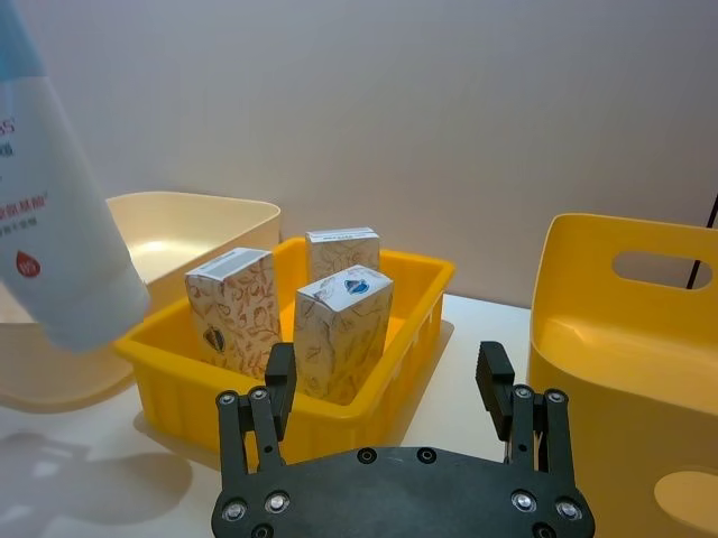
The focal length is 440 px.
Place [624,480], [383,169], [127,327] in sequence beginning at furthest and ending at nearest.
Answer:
[383,169] > [127,327] > [624,480]

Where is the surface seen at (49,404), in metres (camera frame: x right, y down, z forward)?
(-0.231, 0.101, 0.324)

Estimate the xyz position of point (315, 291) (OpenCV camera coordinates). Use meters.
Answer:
(-0.028, 0.014, 0.278)

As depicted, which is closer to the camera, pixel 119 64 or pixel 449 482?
pixel 449 482

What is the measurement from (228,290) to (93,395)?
0.14 meters

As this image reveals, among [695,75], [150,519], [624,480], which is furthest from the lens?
[695,75]

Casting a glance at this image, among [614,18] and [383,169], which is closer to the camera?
[614,18]

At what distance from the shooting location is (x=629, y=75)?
1.267ft

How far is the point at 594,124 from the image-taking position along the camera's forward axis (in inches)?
16.13

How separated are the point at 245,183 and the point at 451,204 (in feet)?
0.90

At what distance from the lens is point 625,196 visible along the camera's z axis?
0.42 metres

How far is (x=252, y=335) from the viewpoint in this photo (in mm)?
335

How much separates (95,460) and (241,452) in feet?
0.71

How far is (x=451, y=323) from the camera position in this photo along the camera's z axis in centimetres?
46.0

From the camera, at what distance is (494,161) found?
1.493ft

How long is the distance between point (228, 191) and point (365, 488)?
0.55 meters

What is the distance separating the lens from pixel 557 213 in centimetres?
45.0

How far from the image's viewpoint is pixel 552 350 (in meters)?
0.42

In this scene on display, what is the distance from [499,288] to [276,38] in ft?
1.25

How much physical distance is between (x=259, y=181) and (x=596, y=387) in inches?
19.15

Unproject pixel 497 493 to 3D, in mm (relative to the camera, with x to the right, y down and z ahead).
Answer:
(34, 56, 109)

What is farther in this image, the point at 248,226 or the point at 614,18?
the point at 248,226

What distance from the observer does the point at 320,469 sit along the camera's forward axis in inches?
4.65
